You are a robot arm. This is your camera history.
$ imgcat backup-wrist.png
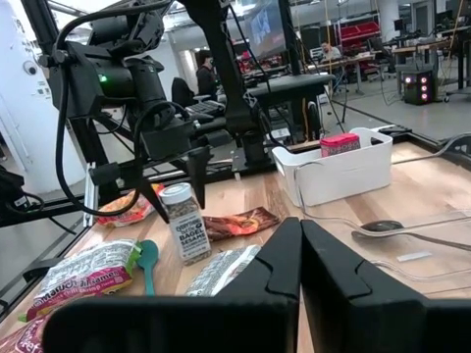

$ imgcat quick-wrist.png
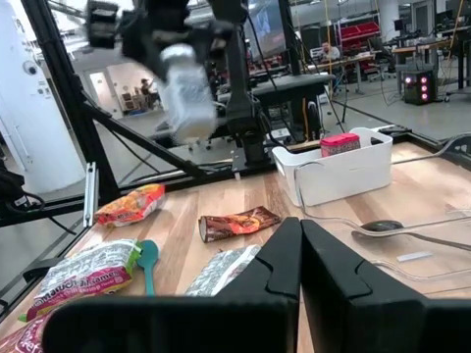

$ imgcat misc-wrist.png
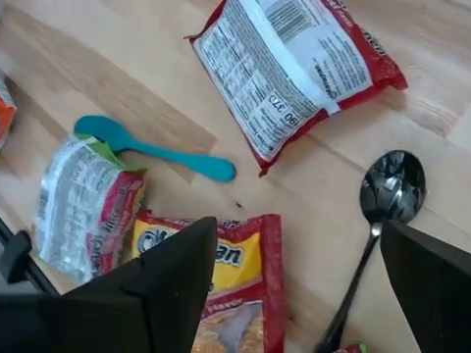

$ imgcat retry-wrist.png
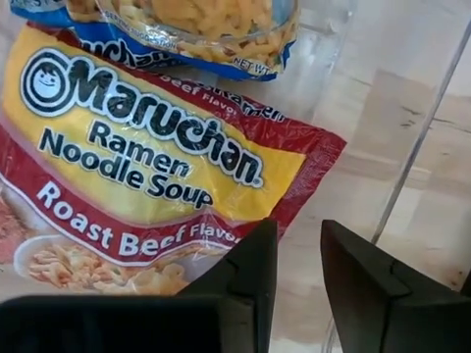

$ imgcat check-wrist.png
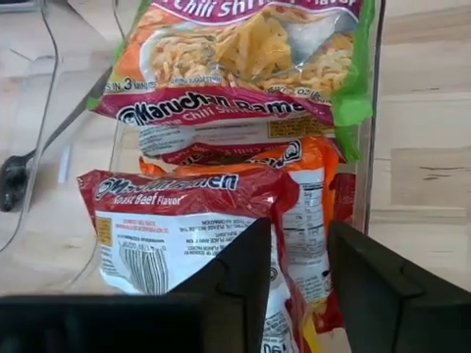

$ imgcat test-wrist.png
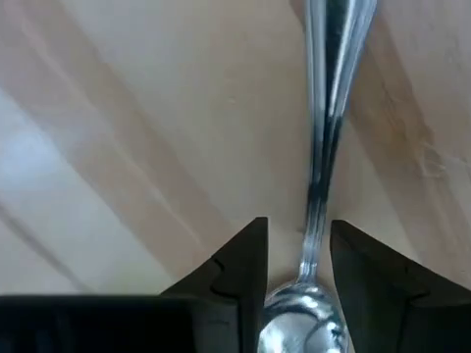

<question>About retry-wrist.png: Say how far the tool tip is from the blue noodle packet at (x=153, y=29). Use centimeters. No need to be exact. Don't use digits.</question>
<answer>nine centimetres</answer>
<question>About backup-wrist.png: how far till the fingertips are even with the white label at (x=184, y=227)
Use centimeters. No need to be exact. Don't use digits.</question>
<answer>twenty-eight centimetres</answer>
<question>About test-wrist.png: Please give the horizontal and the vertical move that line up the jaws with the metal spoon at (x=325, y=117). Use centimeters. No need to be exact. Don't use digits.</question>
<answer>one centimetre right, then four centimetres up</answer>
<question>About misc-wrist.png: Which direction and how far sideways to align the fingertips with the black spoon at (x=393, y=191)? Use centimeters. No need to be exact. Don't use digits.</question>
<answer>seven centimetres right</answer>
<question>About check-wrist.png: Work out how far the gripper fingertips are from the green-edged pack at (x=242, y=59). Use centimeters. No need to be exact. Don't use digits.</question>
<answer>eight centimetres</answer>
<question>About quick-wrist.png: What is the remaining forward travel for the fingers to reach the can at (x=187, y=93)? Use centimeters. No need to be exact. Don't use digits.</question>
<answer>twenty-eight centimetres</answer>
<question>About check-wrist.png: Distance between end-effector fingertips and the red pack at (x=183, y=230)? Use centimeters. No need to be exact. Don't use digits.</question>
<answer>six centimetres</answer>
